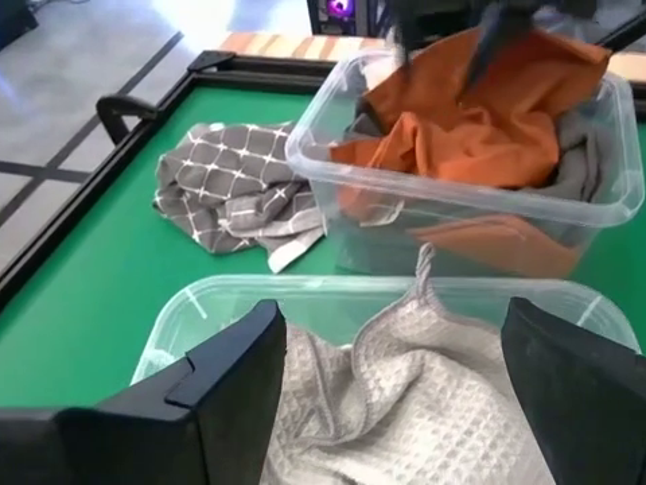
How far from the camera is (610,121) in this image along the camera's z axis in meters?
0.333

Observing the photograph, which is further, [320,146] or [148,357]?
[320,146]

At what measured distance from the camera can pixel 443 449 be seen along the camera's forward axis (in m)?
0.211

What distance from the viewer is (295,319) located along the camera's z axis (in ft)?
0.874

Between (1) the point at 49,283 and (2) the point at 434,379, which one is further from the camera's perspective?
(1) the point at 49,283

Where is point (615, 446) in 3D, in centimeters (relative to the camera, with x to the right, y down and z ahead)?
(4.5, 3.1, 6.3)

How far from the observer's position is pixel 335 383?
0.232 meters

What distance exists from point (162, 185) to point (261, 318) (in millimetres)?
459

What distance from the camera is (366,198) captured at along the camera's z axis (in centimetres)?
32.7

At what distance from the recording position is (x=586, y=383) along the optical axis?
0.227 feet

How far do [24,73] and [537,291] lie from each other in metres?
3.196

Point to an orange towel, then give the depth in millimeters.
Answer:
[483,115], 359 millimeters

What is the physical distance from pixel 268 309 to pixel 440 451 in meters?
0.159

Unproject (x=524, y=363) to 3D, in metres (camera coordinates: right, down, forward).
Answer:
(0.043, 0.026, 0.090)

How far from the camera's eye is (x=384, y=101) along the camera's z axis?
1.250 feet

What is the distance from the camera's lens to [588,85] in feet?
1.089

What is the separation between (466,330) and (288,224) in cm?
26.1

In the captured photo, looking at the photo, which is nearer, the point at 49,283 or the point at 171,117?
the point at 49,283

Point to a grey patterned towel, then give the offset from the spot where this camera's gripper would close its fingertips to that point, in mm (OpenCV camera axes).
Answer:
(221, 182), offset (-128, -85, 378)
